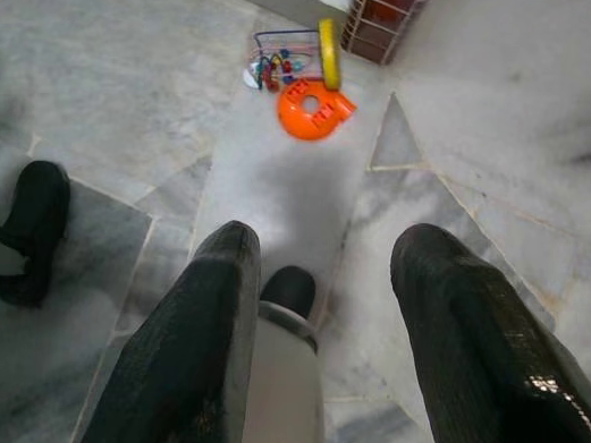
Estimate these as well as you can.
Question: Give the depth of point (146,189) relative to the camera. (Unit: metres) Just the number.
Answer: 0.640

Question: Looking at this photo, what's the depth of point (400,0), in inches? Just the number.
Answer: 18.2

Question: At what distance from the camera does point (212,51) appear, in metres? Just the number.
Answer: 0.640

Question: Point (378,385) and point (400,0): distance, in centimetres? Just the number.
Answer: 49.1

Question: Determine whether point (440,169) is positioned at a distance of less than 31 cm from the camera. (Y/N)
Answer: N.

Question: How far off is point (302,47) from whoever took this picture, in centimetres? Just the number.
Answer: 63.3

